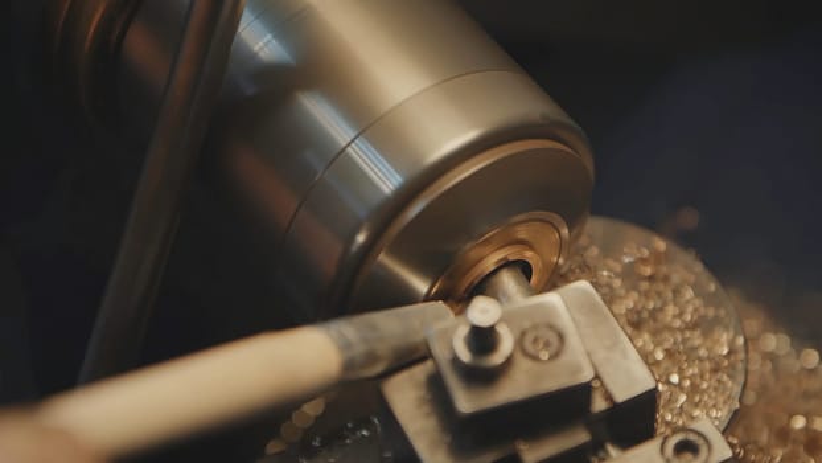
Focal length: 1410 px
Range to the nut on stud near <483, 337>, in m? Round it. I'd say 0.39 m.
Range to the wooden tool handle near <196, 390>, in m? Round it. I'd say 0.33 m.
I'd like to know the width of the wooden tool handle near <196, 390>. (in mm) Just about 17 mm.
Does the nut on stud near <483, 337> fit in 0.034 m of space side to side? yes
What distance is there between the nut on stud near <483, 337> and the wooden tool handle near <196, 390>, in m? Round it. Close to 0.09 m.
